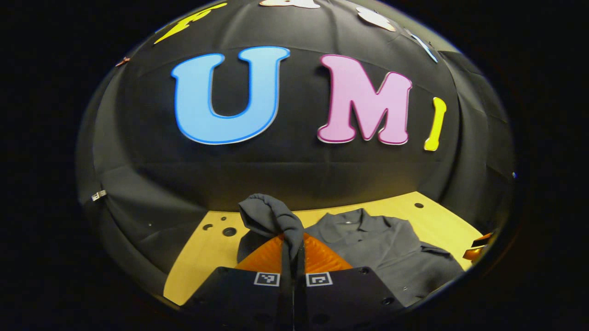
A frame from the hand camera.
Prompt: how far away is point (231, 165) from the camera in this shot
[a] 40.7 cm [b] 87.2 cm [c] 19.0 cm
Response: a

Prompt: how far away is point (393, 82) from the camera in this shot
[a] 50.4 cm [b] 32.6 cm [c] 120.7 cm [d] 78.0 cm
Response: b

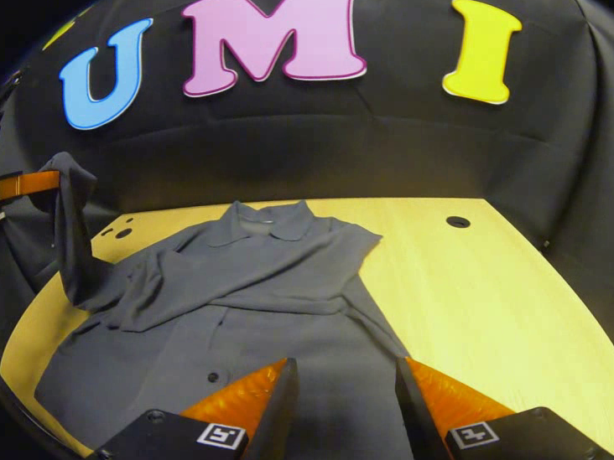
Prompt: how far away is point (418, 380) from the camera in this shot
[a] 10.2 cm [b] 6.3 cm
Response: a

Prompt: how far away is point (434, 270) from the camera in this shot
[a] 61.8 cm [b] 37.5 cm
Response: b

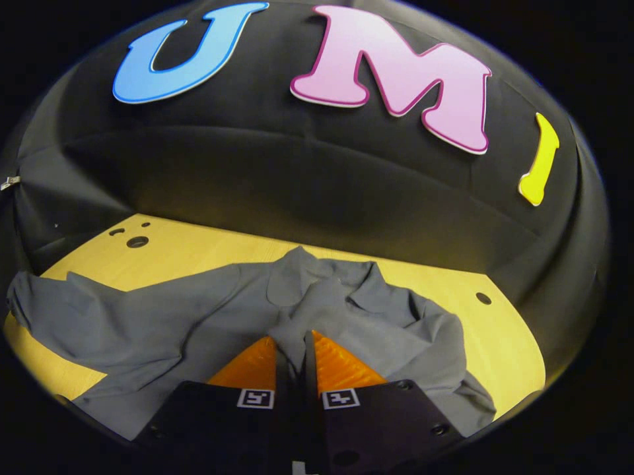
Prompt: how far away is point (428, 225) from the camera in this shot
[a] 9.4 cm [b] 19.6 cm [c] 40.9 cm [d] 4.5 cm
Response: c

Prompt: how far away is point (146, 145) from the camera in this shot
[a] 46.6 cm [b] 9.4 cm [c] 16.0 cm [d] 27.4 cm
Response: d

